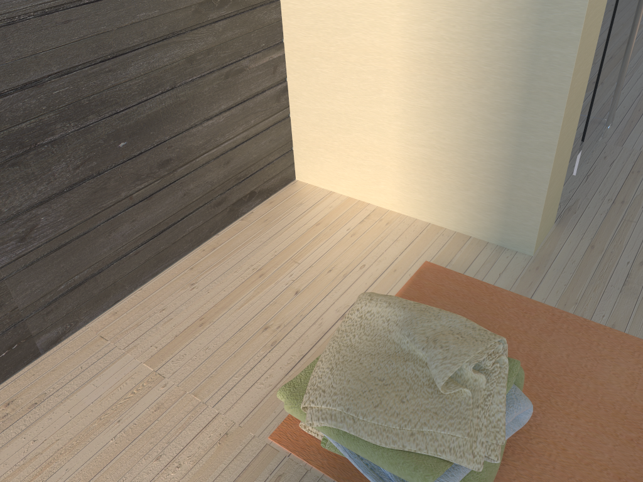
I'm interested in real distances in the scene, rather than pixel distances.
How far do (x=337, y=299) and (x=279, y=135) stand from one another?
674 mm

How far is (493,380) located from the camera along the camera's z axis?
1059mm

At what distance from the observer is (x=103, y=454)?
1.16 meters

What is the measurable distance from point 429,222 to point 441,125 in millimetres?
340

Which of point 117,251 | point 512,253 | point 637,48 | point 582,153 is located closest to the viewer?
point 117,251

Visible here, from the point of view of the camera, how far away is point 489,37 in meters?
1.38

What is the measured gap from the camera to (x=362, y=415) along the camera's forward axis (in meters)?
1.01

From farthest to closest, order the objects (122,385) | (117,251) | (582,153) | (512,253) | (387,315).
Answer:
(582,153)
(512,253)
(117,251)
(122,385)
(387,315)

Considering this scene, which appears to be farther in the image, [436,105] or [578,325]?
[436,105]

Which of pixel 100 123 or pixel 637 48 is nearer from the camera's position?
pixel 100 123

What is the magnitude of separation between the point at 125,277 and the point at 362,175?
0.81 m

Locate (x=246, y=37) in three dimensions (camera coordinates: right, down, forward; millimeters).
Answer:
(-220, -597, 1631)

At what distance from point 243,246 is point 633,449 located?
1.14 m

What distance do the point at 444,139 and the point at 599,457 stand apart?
2.96 ft

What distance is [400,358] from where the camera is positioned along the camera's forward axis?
3.69ft

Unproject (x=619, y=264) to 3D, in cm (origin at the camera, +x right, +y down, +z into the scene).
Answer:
(84, 7, 158)

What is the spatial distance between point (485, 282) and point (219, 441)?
0.83 m

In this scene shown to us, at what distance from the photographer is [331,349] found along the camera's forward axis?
116 cm

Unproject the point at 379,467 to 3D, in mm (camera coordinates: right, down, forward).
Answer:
(106, 416, 1019)

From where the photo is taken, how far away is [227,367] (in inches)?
52.7

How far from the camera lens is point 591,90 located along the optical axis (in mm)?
2285

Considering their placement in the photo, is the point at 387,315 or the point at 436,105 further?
the point at 436,105

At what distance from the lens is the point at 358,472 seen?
1097 mm
